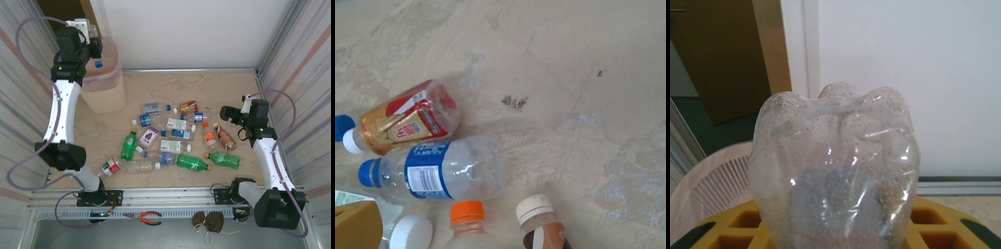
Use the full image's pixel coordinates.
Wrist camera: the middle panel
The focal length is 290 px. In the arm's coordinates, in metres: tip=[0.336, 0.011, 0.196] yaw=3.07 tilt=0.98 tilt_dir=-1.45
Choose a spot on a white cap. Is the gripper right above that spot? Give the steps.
White cap: at (533, 208)
Where the gripper would land: (582, 244)
Gap right in the image: about -0.036 m
Gap up in the image: about 0.026 m
Image right, in the arm's axes = (cos(yaw), sin(yaw)) = (cos(3.07), sin(3.07)) = (-0.997, 0.072)
Image up, in the arm's axes = (-sin(yaw), cos(yaw)) = (-0.072, -0.997)
Move = gap right * image right + gap up * image up = -0.036 * (-0.997, 0.072) + 0.026 * (-0.072, -0.997) = (0.034, -0.029) m
New position = tip + move = (0.336, 0.011) + (0.034, -0.029) = (0.370, -0.018) m
Length of the move = sqrt(0.034^2 + (-0.029)^2) = 0.045 m
Lined up (within 0.02 m)? 0.045 >= 0.02, so no
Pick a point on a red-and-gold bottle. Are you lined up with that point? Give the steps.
Red-and-gold bottle: at (407, 119)
Where the gripper would land: (582, 244)
Gap right in the image: about -0.161 m
Gap up in the image: about 0.114 m
Image right, in the arm's axes = (cos(yaw), sin(yaw)) = (cos(3.07), sin(3.07)) = (-0.997, 0.072)
Image up, in the arm's axes = (-sin(yaw), cos(yaw)) = (-0.072, -0.997)
Move = gap right * image right + gap up * image up = -0.161 * (-0.997, 0.072) + 0.114 * (-0.072, -0.997) = (0.152, -0.125) m
New position = tip + move = (0.336, 0.011) + (0.152, -0.125) = (0.488, -0.114) m
Length of the move = sqrt(0.152^2 + (-0.125)^2) = 0.197 m
Lined up (within 0.02 m)? 0.197 >= 0.02, so no
